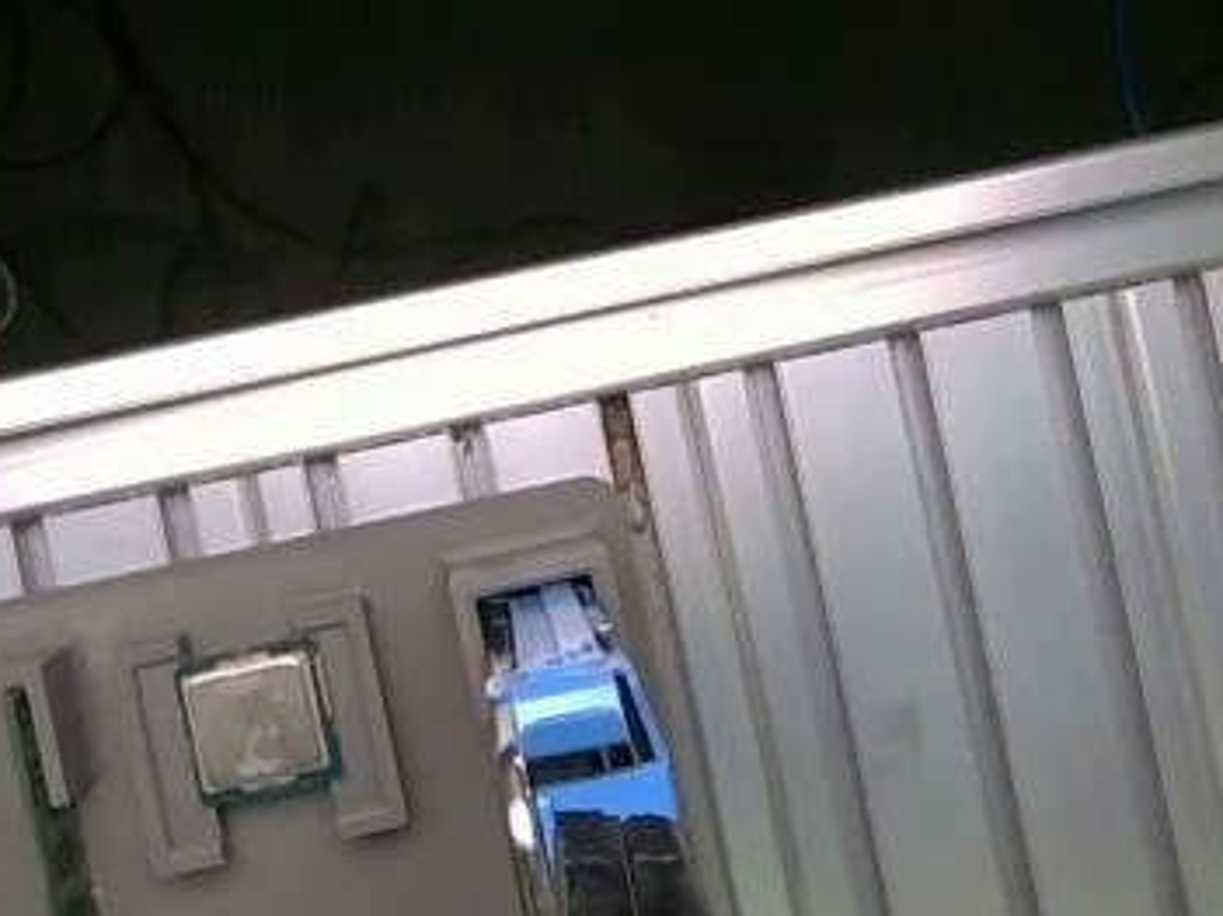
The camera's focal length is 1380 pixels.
Can I get the width of the processor chip at (256, 719)?
1: 2.3 centimeters 2: 3.4 centimeters 3: 7.4 centimeters 4: 5.0 centimeters
2

